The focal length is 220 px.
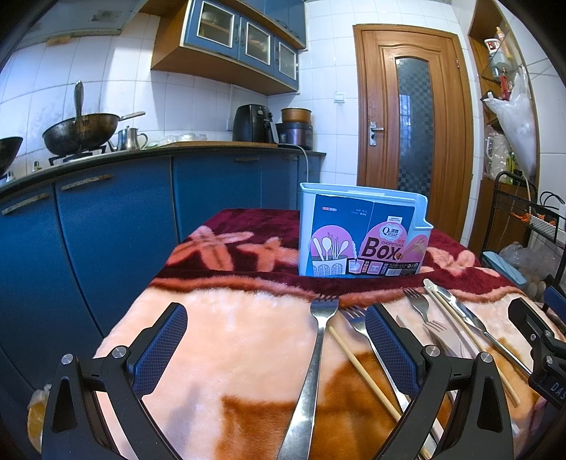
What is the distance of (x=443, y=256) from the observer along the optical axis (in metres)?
0.327

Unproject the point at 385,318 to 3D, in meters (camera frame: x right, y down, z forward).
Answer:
(0.050, 0.036, 0.089)

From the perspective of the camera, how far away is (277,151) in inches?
42.20

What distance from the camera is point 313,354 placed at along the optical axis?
0.150 meters

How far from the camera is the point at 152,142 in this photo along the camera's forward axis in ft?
2.979

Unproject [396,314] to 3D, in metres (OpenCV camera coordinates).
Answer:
(0.122, 0.075, 0.195)

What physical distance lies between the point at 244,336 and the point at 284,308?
0.052m

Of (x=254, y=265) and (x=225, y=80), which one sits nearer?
(x=254, y=265)

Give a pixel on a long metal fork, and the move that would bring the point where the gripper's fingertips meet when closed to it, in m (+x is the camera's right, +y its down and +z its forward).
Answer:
(314, 369), offset (0.026, 0.057, 0.006)

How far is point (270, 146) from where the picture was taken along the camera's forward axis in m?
1.012

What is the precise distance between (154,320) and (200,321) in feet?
0.165

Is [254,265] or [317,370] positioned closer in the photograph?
[317,370]

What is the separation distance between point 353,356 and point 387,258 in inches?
5.79

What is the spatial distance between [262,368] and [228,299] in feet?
0.314

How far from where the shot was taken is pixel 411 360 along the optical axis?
0.060 m

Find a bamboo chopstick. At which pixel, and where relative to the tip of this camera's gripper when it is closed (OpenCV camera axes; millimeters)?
[364,372], offset (66, 65, 6)

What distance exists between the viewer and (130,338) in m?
0.157

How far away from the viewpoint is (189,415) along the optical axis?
4.02 inches

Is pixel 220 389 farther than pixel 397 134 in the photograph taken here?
No
